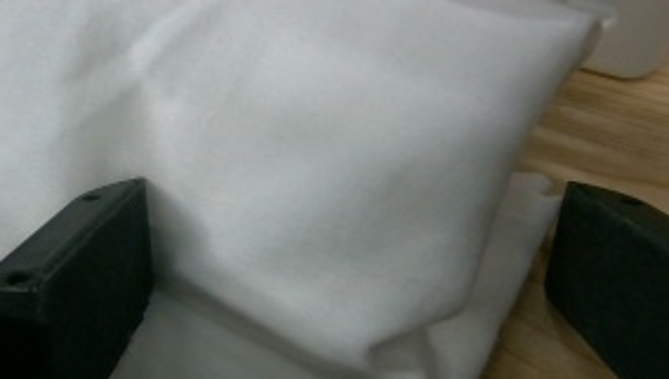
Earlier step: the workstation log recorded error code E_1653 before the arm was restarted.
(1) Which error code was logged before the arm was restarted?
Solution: E_1653
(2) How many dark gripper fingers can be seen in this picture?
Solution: Two dark gripper fingers can be seen.
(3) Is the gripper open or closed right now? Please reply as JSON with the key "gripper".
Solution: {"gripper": "open"}
(4) The spot seen at (272, 83) — depth in inches?
Solution: 3.9 inches.
(5) Estimate how far from the lens the spot at pixel (429, 31) is. (in inches)
Solution: 3.6 inches.
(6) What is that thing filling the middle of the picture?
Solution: A white piece of fabric
(7) From where this photo was taken, how far away is the spot at pixel (342, 182) in inches?
Solution: 3.5 inches.
